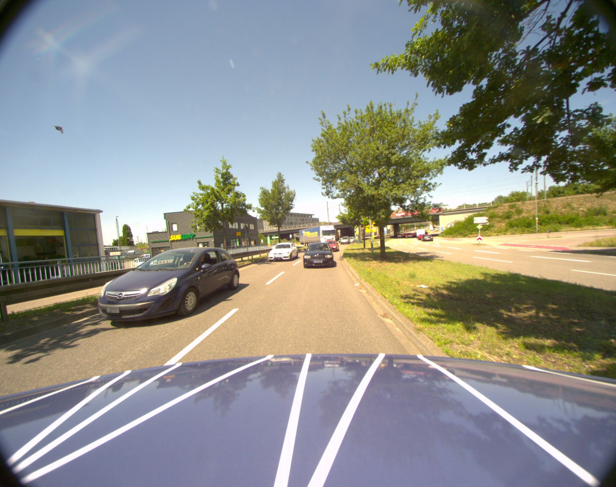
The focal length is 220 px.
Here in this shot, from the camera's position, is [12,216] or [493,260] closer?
[493,260]

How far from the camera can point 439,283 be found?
23.4 ft

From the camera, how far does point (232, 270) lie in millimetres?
7086

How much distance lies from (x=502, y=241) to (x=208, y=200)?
116 feet

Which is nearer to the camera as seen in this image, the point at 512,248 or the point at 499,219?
the point at 512,248

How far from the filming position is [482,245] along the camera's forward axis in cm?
2583

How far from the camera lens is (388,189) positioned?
1021 cm

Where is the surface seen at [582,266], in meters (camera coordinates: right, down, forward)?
(12.14, 0.94, 9.62)

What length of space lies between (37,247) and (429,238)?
55.3 meters

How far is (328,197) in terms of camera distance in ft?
54.2

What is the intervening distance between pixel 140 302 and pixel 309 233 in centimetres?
4423

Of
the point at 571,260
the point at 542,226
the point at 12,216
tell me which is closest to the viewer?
the point at 571,260

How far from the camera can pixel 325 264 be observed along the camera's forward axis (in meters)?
12.2

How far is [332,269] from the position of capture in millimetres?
11844

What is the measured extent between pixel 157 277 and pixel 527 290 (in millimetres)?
8990

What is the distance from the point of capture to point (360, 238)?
44558 mm

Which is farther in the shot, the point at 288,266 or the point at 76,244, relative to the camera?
the point at 76,244

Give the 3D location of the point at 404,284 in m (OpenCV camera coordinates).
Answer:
(3.11, 1.24, 7.08)

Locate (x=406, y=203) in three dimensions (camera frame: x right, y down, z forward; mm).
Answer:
(5443, -2359, 12113)

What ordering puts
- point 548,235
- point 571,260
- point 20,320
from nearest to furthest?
1. point 20,320
2. point 571,260
3. point 548,235

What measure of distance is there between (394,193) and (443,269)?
382 cm

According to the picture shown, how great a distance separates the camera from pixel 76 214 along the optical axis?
18.3 meters

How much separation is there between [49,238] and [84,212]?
18.1 ft
